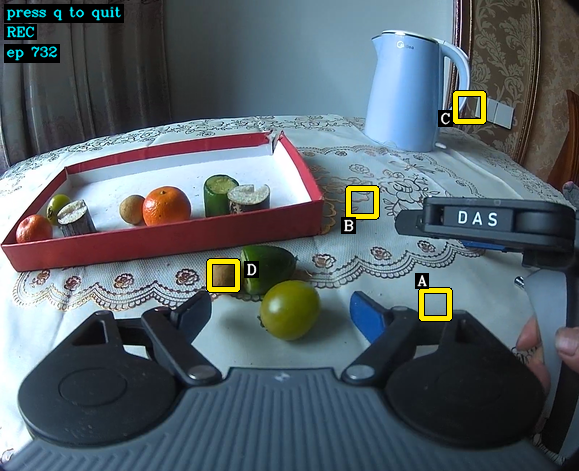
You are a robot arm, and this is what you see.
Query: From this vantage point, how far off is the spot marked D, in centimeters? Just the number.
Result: 16.4
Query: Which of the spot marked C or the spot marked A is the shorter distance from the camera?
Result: spot marked A
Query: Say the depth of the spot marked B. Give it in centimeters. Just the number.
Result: 27.9
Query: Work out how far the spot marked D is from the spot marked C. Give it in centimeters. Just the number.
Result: 103.1
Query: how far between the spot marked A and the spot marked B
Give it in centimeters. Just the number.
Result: 14.1
